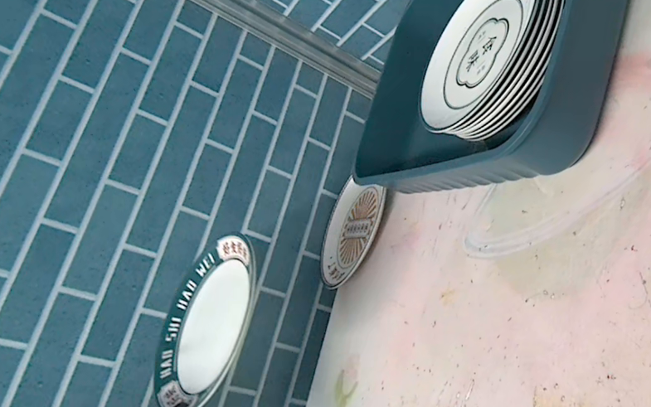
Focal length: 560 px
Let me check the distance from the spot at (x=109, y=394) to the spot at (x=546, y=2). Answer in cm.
63.5 cm
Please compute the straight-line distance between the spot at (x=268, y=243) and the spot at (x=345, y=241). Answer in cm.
10.7 cm
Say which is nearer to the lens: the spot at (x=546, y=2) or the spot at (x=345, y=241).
The spot at (x=546, y=2)
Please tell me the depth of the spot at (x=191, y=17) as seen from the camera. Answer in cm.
86.9 cm
